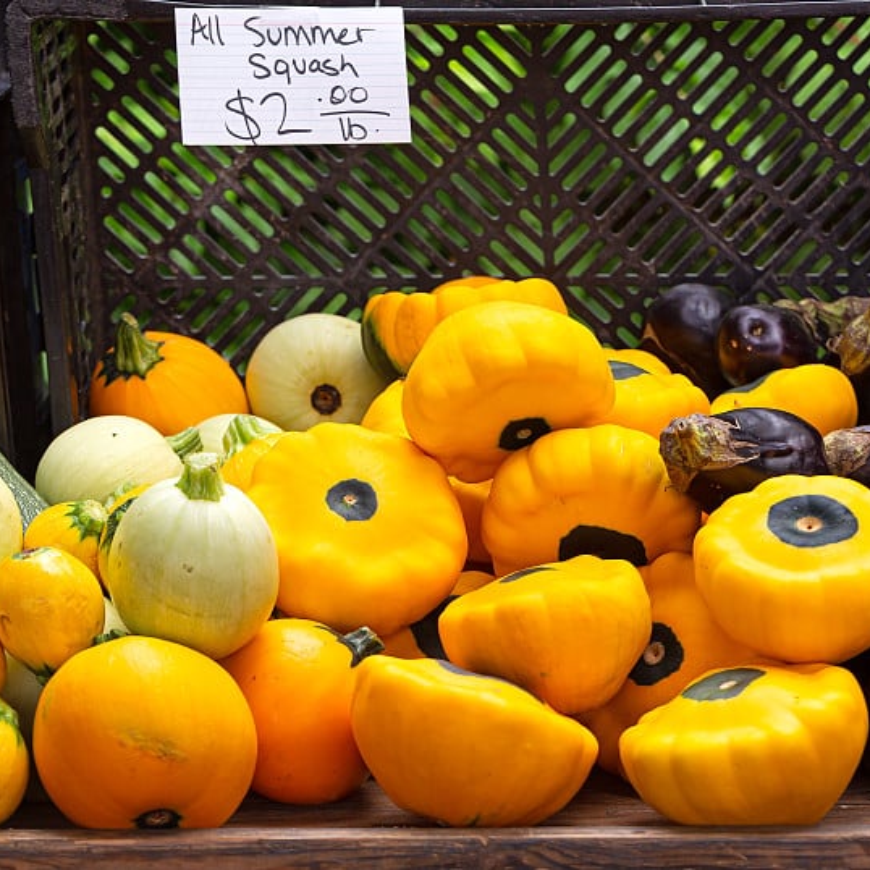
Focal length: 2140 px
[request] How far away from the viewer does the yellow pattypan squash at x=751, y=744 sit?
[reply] 0.944 m, roughly.
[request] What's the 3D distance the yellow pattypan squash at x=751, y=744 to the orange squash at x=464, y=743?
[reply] 0.126 m or so.
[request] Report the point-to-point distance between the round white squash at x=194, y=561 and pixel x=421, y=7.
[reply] 0.466 m
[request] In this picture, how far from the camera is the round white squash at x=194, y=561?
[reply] 0.994 m.
